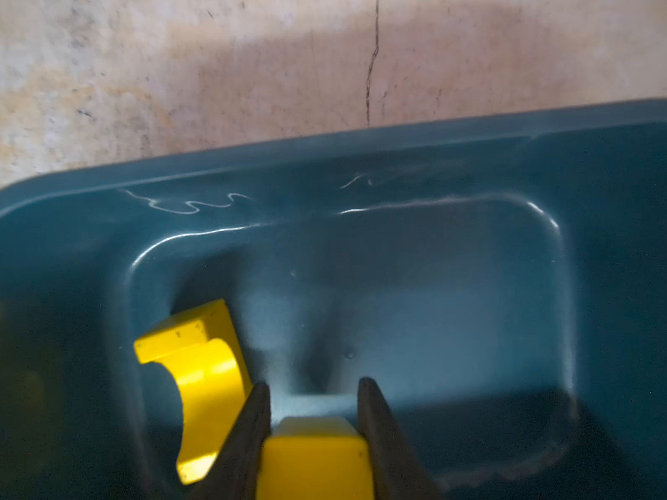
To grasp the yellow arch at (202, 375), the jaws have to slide left.
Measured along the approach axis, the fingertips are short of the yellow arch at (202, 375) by 0.017 m.
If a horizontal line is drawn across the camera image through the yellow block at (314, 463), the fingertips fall above it.
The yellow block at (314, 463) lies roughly 0.022 m from the fingertips.
